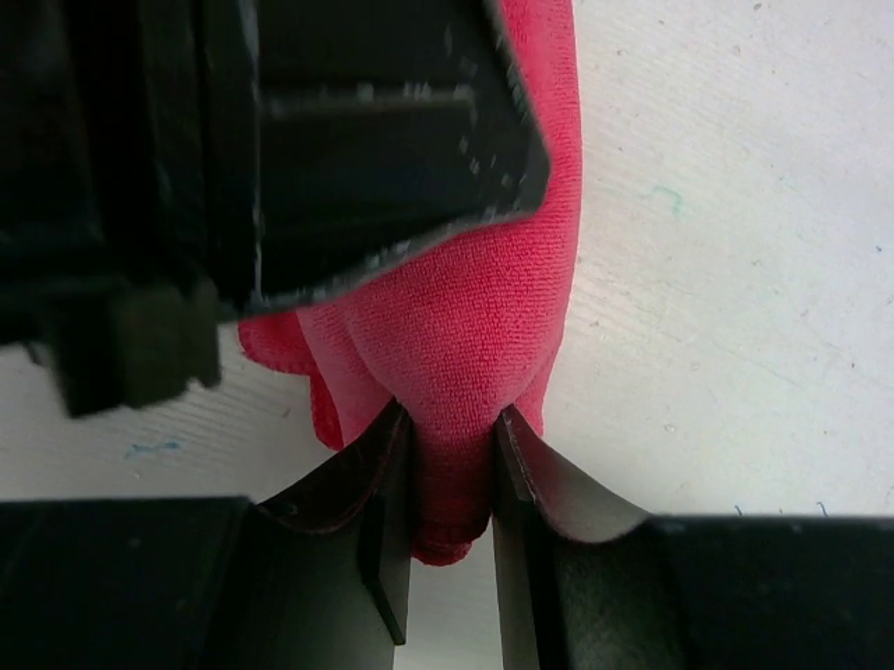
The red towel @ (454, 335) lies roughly 39 millimeters from the fingertips.
